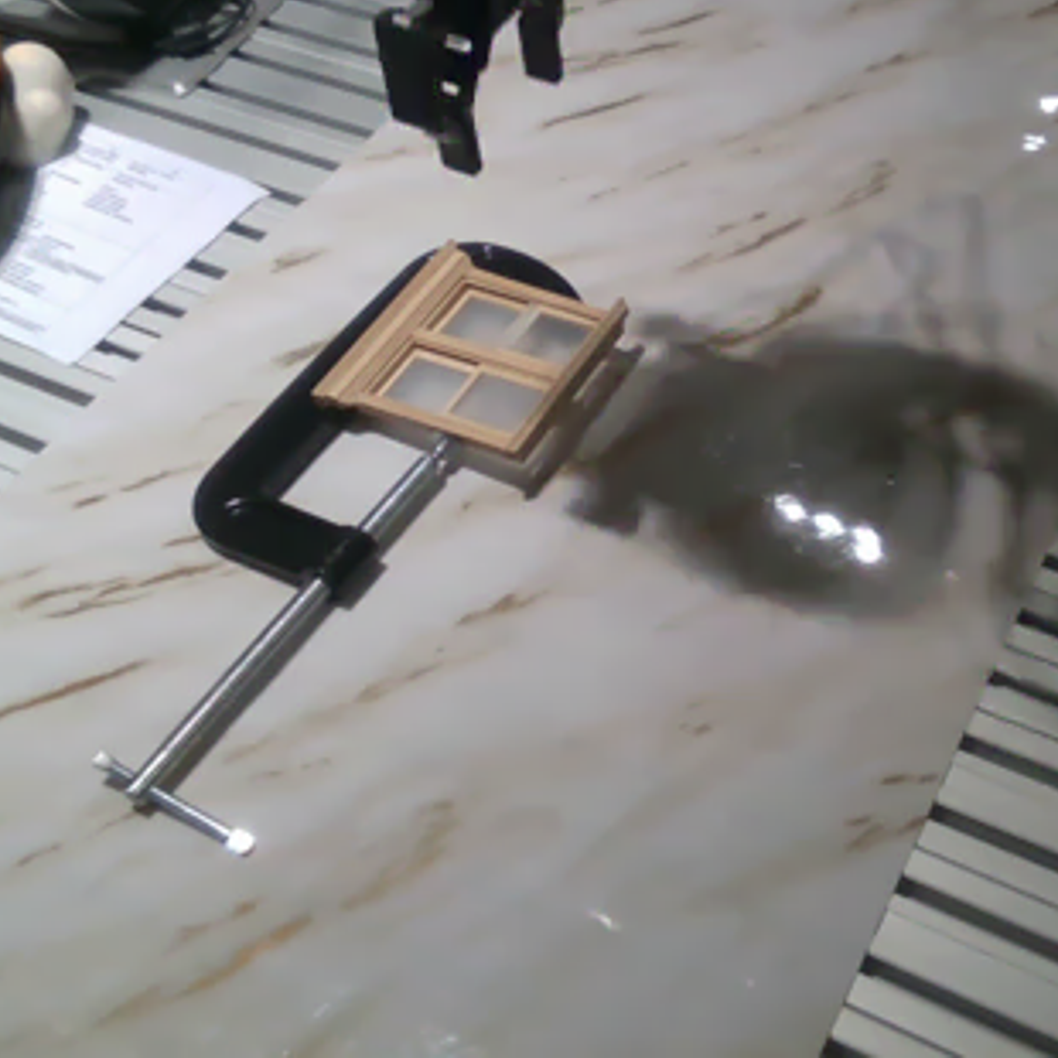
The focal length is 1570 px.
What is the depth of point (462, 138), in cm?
79.6
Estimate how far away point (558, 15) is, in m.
0.826
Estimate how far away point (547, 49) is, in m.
0.843
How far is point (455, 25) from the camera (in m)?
0.746
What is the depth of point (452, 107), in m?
0.774
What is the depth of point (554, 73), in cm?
85.4
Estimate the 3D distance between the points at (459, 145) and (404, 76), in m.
0.061
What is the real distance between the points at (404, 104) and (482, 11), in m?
0.059
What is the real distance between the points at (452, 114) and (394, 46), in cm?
5.4
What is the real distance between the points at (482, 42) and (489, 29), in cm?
0.8
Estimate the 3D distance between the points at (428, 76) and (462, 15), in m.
0.036
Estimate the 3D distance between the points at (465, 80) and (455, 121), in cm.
2.2
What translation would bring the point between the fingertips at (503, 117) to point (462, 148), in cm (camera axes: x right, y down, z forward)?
-1.6, 2.4, -4.1
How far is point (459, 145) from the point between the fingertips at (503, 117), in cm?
5.4
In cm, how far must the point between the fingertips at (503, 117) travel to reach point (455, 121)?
6.7
